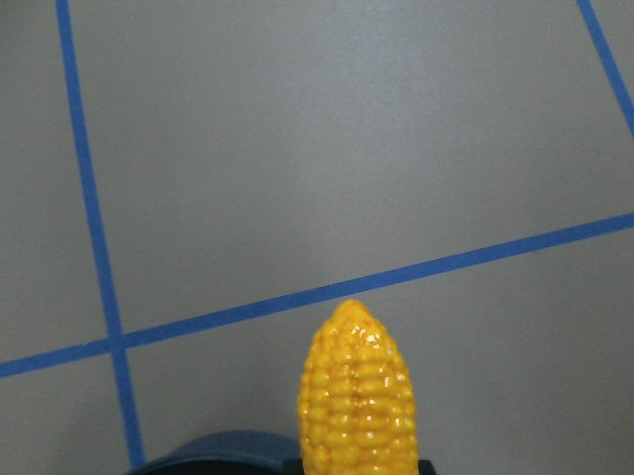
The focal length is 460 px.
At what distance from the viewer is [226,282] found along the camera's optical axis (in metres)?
0.311

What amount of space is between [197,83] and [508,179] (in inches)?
9.31

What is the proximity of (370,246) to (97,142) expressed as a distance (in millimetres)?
212

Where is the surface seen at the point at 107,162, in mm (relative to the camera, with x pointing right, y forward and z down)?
(-151, 330, -53)

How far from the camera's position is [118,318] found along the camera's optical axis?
30.8cm

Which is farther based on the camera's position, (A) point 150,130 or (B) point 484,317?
(A) point 150,130

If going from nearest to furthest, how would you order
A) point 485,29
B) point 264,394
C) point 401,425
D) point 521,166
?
point 401,425
point 264,394
point 521,166
point 485,29

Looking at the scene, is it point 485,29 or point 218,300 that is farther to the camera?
point 485,29

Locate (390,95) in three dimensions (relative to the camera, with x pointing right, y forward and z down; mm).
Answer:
(54, 336, -103)

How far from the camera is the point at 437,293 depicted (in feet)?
1.006

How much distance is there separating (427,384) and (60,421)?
0.238 metres

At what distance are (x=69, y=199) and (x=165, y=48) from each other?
13.3 cm

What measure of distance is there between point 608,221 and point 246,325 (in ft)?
0.845

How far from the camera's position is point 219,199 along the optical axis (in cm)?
32.3

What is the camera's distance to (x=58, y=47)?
13.78 inches

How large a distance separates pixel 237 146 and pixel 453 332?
19.8 cm

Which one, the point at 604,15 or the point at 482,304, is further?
the point at 604,15

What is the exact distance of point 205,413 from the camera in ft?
0.965

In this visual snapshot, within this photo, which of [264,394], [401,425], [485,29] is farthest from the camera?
[485,29]

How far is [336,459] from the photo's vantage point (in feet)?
0.472

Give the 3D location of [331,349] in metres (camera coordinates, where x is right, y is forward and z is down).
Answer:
(0.005, 0.161, 0.040)

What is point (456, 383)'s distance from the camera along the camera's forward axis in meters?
0.295

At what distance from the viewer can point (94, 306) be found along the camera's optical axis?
0.309m
